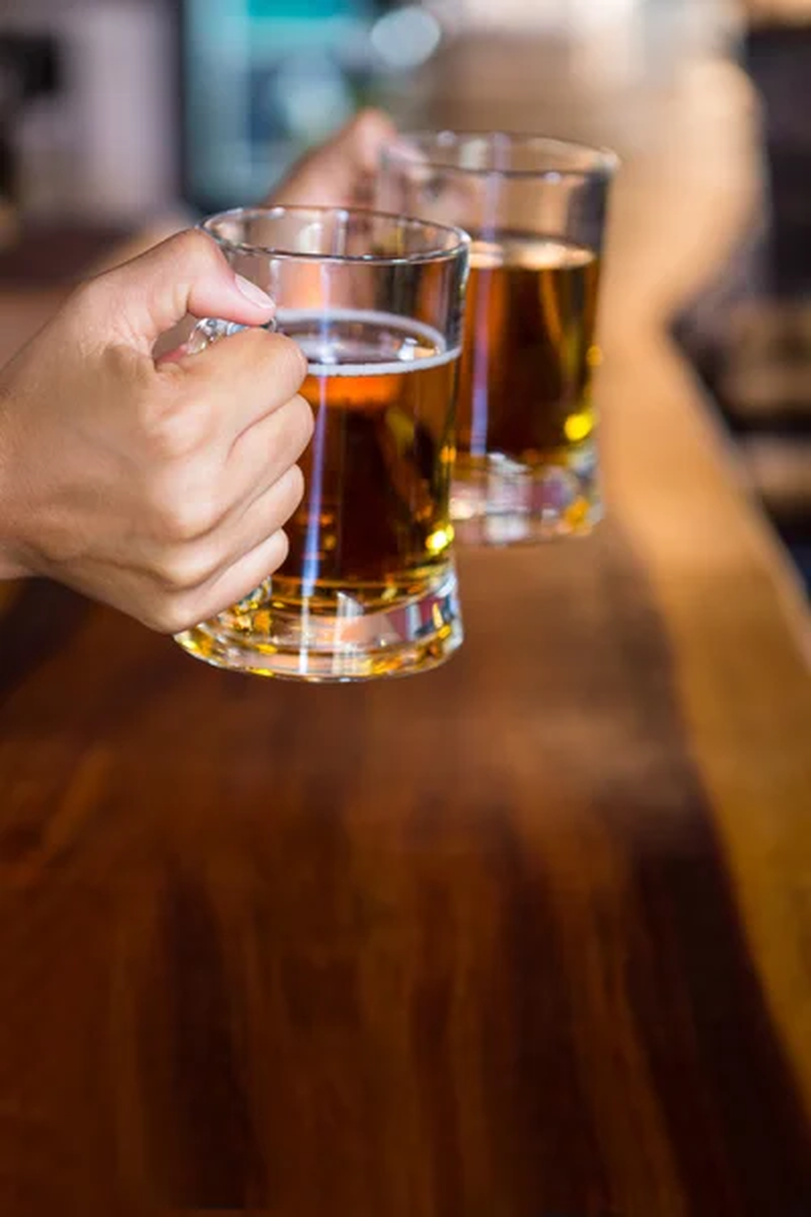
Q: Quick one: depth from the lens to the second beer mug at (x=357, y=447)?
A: 736 mm
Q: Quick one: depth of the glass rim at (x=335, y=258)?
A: 701 mm
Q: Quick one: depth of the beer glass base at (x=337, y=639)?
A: 751 mm
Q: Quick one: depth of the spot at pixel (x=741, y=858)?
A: 736 mm
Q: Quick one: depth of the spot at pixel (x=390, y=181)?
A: 914 mm
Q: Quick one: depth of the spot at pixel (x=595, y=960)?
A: 686 mm
